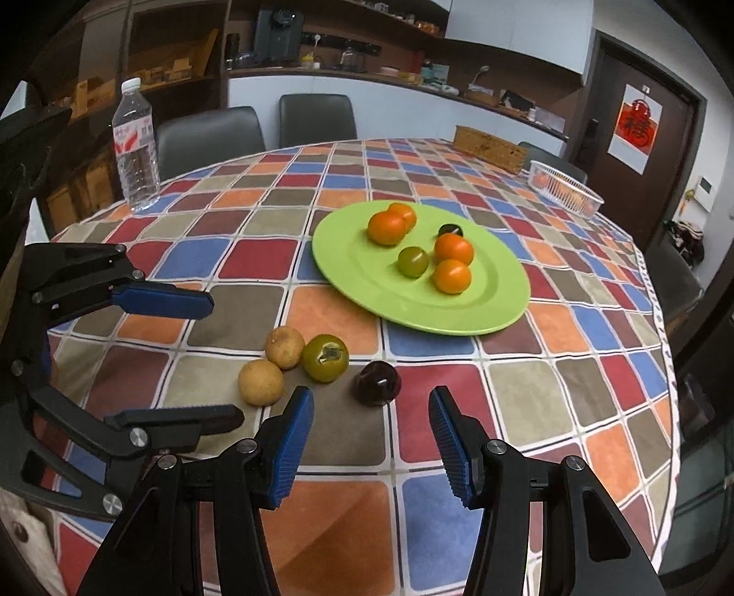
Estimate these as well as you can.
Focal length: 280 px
**Question:** Who's closer to the camera, the lime-green round plate or the dark purple round fruit?
**Answer:** dark purple round fruit

**Question:** I'm wondering whether the dark purple round fruit is less wide than 0.05 m.
**Answer:** yes

**Question:** How long would a straight line from the lime-green round plate at (367, 293) to the dark purple round fruit at (376, 383) be (meters)? Just the number.
**Answer:** 0.078

